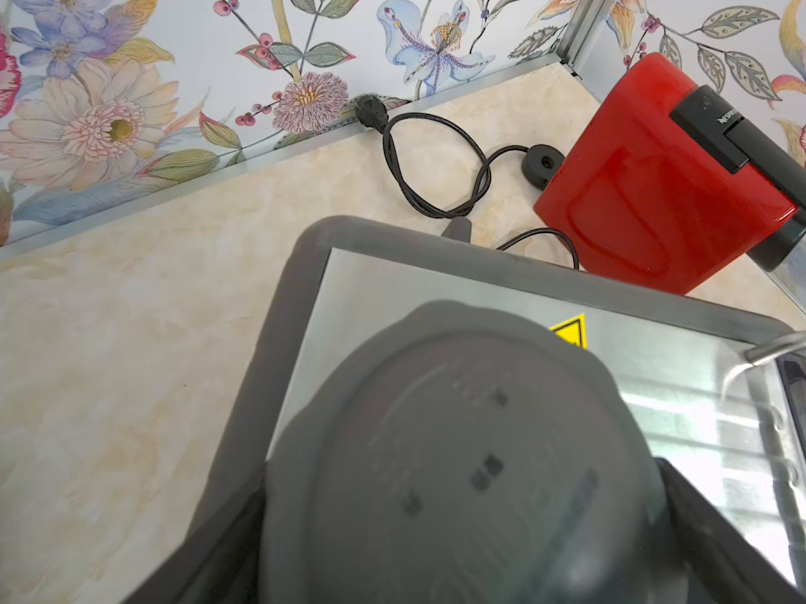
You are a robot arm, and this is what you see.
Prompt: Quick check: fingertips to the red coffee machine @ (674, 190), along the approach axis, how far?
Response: about 308 millimeters

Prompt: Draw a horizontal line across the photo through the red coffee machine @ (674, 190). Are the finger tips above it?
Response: no

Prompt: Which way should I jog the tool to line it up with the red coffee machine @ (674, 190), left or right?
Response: right

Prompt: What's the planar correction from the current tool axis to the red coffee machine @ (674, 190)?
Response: 190 millimeters right; 49 millimeters down

